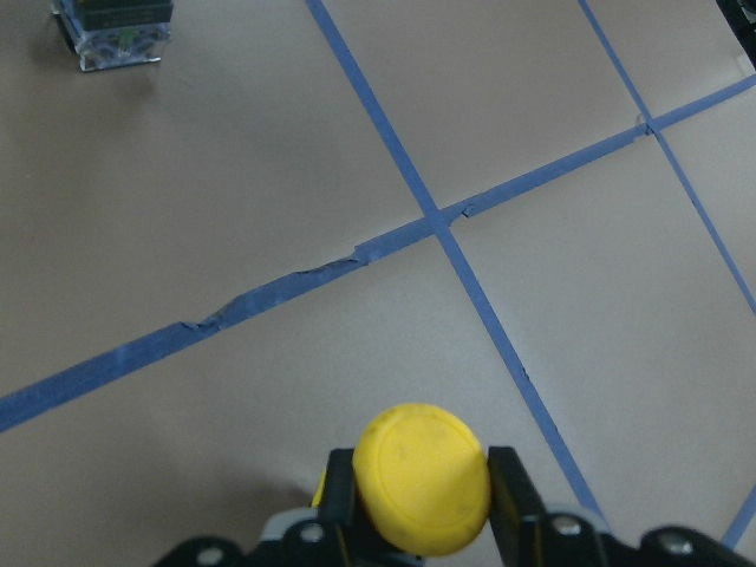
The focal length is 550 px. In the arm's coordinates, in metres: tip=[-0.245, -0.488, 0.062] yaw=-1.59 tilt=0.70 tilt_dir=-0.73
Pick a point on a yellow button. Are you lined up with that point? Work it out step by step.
Yellow button: pixel (422, 478)
Where the gripper would land if lowered vertically: (420, 481)
Error right in the image ~ -0.010 m
Error up in the image ~ 0.000 m
Image right, in the arm's axes = (cos(yaw), sin(yaw)) = (cos(-1.59), sin(-1.59)) = (-0.019, -1.000)
Image up, in the arm's axes = (-sin(yaw), cos(yaw)) = (1.000, -0.019)
Move = error right * image right + error up * image up = -0.010 * (-0.019, -1.000) + 0.000 * (1.000, -0.019) = (0.000, 0.010) m
Goal = tip + move = (-0.245, -0.488) + (0.000, 0.010) = (-0.245, -0.478) m
Length of the move = sqrt(0.000**2 + 0.010**2) = 0.010 m
Lined up (within 0.02 m)? 0.010 < 0.02, so yes
